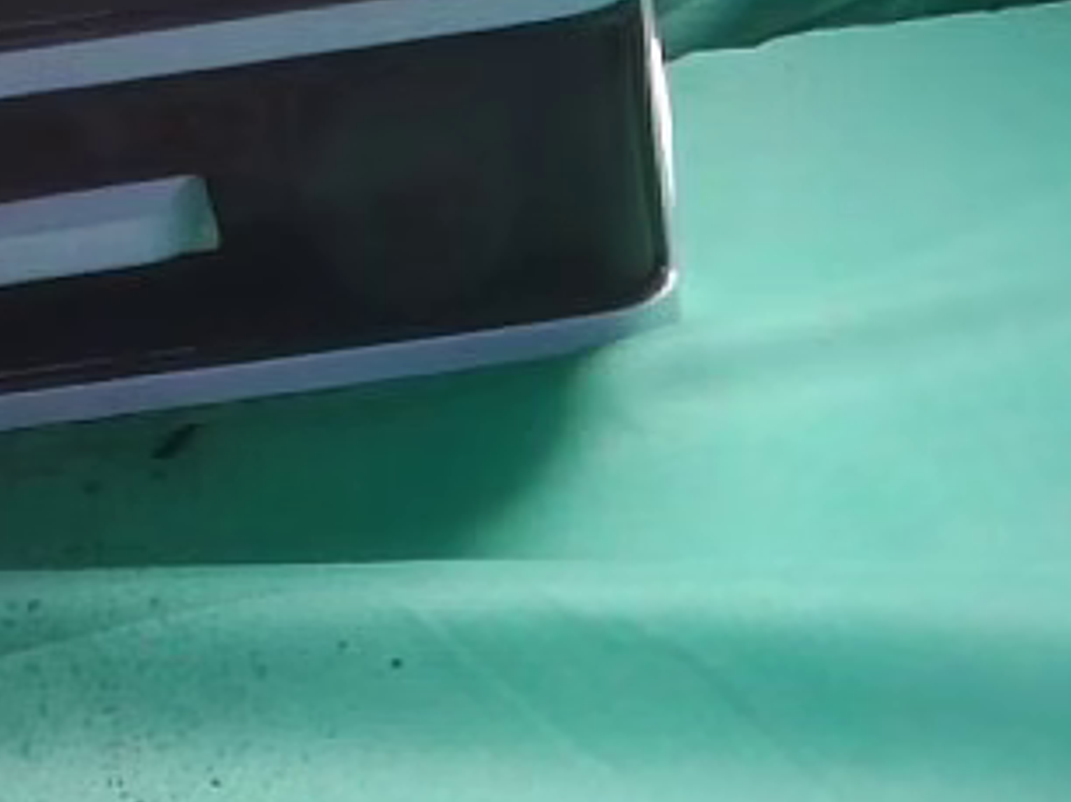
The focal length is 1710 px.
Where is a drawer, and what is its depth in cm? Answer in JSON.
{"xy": [421, 204], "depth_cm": 38.3}
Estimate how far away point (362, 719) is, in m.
0.32
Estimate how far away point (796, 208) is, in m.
0.48
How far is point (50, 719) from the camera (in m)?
0.33
